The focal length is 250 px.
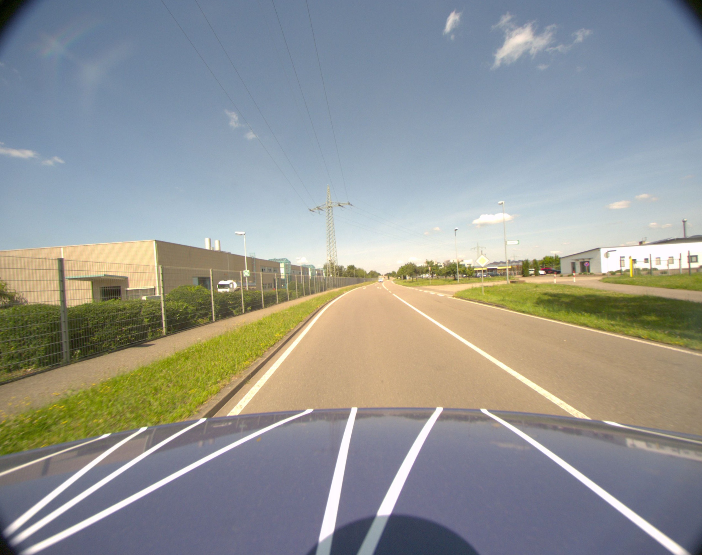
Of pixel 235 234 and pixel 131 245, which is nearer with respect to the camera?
pixel 235 234

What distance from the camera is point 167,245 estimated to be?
4202cm

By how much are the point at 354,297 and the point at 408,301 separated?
6.93 meters

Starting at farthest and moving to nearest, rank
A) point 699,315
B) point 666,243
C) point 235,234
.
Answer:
1. point 666,243
2. point 235,234
3. point 699,315

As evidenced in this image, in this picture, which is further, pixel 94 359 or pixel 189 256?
pixel 189 256

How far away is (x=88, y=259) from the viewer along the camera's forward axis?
1595 inches

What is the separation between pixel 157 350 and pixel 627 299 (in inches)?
692

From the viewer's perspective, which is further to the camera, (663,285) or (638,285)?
(638,285)

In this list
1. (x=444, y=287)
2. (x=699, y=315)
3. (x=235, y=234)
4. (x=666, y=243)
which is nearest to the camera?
(x=699, y=315)

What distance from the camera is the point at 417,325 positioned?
870 centimetres

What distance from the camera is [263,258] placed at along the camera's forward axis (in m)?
79.3

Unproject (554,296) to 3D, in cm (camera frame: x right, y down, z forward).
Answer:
(1092, 104, 1333)

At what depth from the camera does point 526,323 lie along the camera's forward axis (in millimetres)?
8305

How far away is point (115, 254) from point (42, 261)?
40.9 feet

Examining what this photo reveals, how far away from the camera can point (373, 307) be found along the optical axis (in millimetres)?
14226

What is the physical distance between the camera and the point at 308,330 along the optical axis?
842cm

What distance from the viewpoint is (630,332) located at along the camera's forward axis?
20.6ft

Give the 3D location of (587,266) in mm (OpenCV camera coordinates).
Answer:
(46018, -2088, 48276)

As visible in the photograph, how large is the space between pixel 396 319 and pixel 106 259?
50.4 m

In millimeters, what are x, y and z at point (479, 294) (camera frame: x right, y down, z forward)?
(9076, 1237, 17673)

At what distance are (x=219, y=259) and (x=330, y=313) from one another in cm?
5181

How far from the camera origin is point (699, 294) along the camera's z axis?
11842 millimetres

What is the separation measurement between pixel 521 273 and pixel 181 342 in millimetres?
67584
